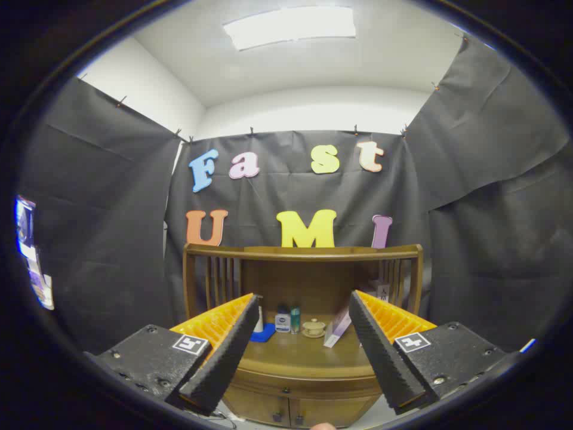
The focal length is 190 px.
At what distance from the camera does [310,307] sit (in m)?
0.654

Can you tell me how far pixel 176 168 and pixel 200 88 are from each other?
174.0 cm

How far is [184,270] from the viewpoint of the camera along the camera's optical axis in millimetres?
435

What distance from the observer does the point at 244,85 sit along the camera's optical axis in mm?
1892

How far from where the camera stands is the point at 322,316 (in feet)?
2.081

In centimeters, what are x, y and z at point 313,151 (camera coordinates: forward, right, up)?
(127.1, 17.9, 51.2)

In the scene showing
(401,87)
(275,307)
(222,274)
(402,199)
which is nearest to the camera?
(222,274)

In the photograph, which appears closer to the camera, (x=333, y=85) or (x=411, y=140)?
(x=411, y=140)

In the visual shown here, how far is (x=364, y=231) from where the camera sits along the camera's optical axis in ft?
3.320

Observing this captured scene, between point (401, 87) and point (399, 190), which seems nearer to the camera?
point (399, 190)

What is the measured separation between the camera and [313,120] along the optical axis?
158.4 centimetres

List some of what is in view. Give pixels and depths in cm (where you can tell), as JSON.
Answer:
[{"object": "small lidded cup", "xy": [313, 327], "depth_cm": 57.2}, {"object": "brown wooden cabinet", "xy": [302, 375]}, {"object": "leaning white box", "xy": [337, 330], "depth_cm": 47.7}]

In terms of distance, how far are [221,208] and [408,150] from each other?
1.403 m

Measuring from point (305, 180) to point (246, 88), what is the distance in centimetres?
194.6

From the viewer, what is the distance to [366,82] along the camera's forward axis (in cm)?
162.1

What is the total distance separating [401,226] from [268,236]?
79.3 centimetres

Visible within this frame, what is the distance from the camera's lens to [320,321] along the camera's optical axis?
0.630 m

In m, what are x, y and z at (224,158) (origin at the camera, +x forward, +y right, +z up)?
(1.368, -0.486, 0.495)
